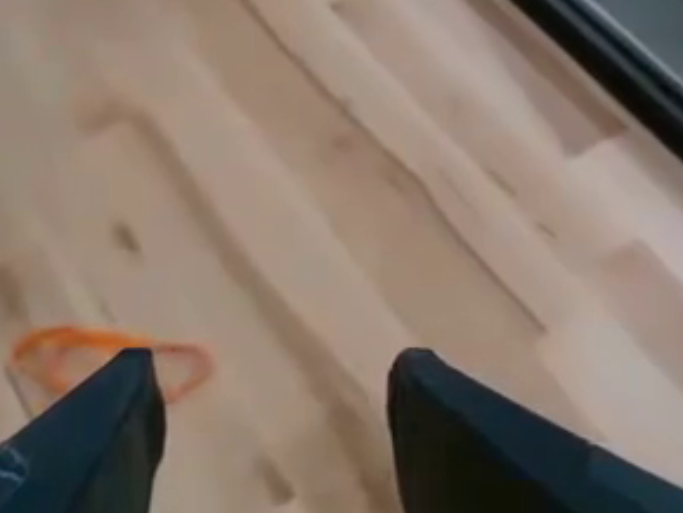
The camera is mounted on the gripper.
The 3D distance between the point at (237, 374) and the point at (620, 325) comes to one hundred eighty-seven millimetres.
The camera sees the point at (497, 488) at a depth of seventy-nine millimetres.
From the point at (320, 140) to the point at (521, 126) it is one hundred twelve millimetres.
